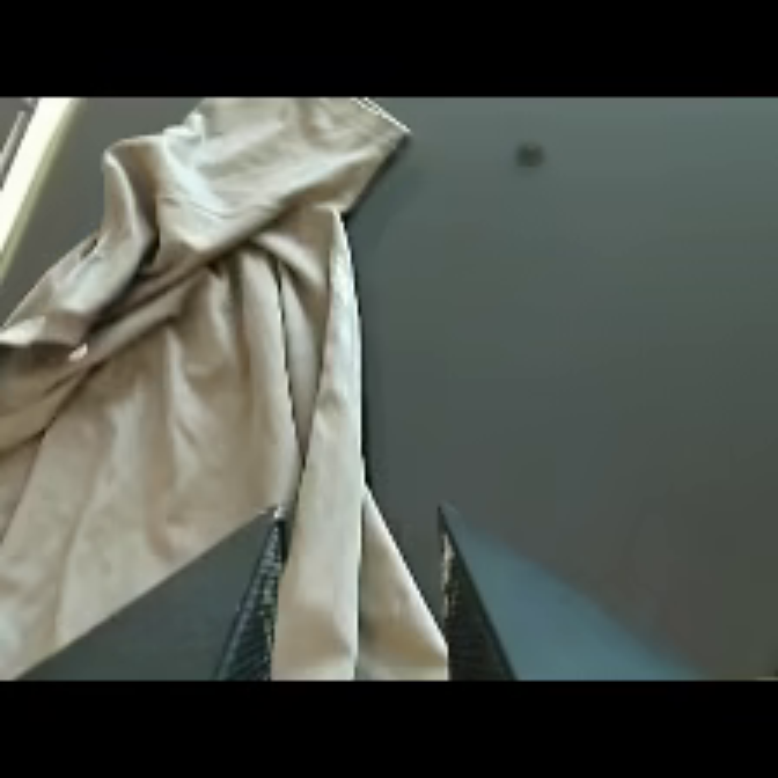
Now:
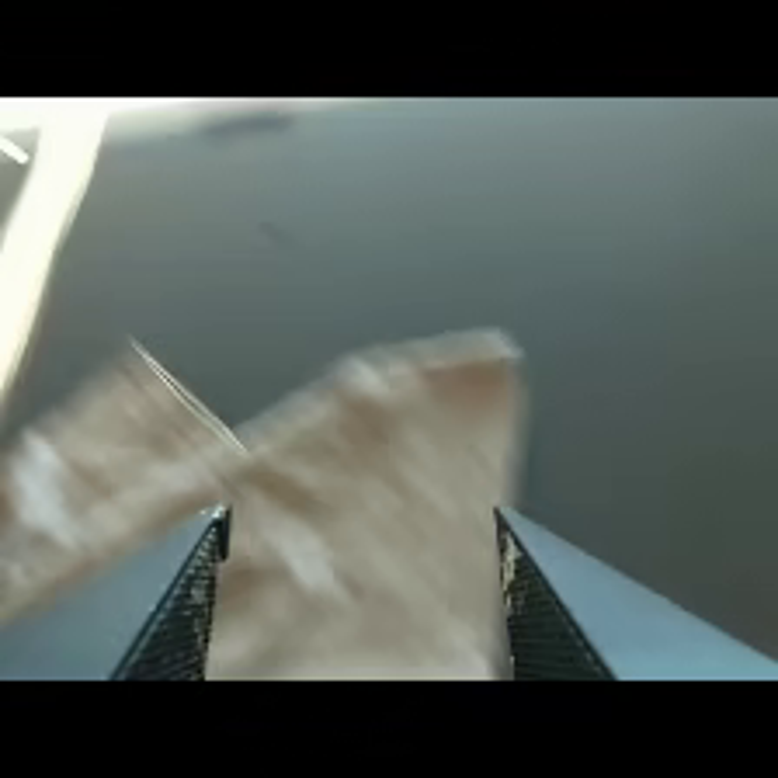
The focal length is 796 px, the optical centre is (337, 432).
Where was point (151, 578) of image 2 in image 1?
on the gripper
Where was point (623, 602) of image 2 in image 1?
on the gripper
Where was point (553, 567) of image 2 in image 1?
on the gripper
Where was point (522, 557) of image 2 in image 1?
on the gripper
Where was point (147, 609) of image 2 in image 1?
on the gripper
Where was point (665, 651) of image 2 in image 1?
on the gripper
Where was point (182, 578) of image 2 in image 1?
on the gripper
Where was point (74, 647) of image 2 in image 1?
on the gripper
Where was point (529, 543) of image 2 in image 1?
on the gripper
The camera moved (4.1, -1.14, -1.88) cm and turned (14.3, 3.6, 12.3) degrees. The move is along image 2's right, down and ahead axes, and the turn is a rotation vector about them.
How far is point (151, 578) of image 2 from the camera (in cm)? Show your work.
In image 1: it moves with the camera, so can't triangulate
Estimated depth ~ 13.2 cm
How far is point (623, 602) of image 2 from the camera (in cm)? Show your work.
In image 1: it moves with the camera, so can't triangulate
Estimated depth ~ 12.2 cm
